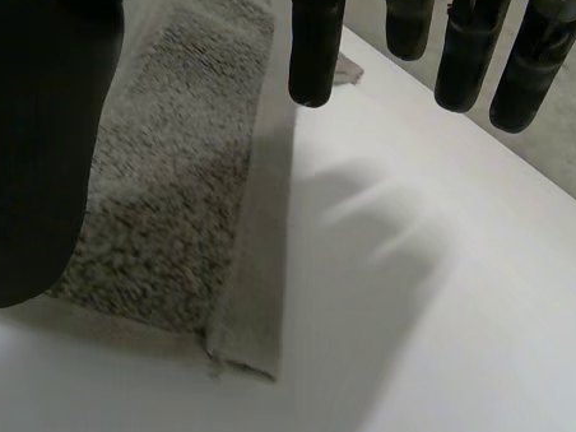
farther target (the spot at pixel <540, 198>, the spot at pixel <366, 18>):
spot at pixel <366, 18>
closer one (the spot at pixel <432, 47>, the spot at pixel <574, 347>):
spot at pixel <574, 347>
measured depth of the spot at pixel <391, 64> (cm):
49.5
